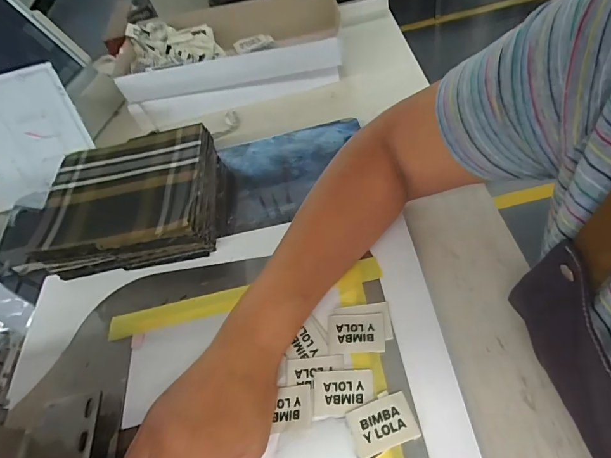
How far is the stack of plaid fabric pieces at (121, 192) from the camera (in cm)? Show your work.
Edge pixels: (4, 232), (219, 187)
Real size ≈ 24.4 cm
Size in pixels = √((219 − 4)² + (232 − 187)²) = 220 px
Focal length ≈ 370 px
Depth = focal length × real size / size in pixels = 370 × 24.4 / 220 = 41.0 cm
